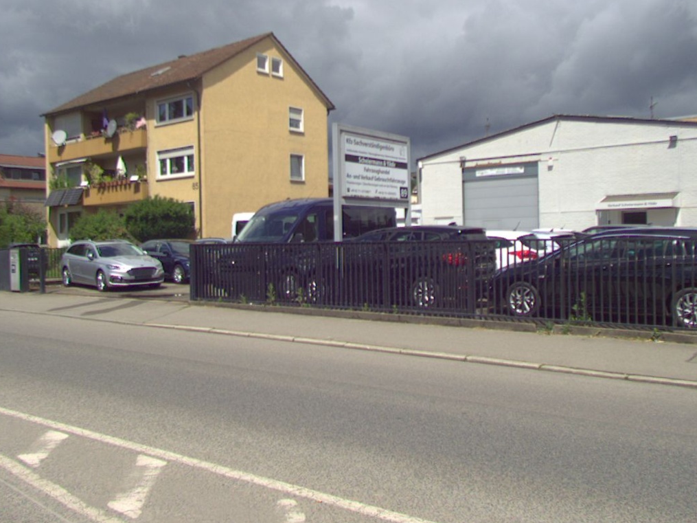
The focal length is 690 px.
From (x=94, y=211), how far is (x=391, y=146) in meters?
30.0

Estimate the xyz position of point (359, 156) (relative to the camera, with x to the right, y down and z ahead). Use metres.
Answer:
(0.22, -2.12, 14.14)

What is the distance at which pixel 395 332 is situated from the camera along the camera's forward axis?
432 inches

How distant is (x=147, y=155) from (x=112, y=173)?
5.21 metres

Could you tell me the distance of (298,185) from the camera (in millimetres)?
38722

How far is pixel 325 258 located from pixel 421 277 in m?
1.91

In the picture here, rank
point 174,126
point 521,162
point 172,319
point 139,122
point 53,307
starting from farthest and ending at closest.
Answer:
point 139,122 → point 174,126 → point 521,162 → point 53,307 → point 172,319

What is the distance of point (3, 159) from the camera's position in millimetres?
68394

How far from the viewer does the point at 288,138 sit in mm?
38125

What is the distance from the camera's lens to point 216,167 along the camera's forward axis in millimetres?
33894

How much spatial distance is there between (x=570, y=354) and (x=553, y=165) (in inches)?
952

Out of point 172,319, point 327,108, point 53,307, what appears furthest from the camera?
point 327,108

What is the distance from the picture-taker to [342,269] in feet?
44.9

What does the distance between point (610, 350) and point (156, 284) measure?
14491 mm

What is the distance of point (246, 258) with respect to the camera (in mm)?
14849

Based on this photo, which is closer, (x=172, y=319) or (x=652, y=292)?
(x=652, y=292)

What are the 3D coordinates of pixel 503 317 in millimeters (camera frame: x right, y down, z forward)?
(2468, 860, 11029)

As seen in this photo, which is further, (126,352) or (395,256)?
(395,256)

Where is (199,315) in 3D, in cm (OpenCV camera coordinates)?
(-307, 107, 1409)

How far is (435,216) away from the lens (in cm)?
3547

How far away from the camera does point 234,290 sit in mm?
14907

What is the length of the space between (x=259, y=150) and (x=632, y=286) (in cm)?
2847

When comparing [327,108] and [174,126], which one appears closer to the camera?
[174,126]
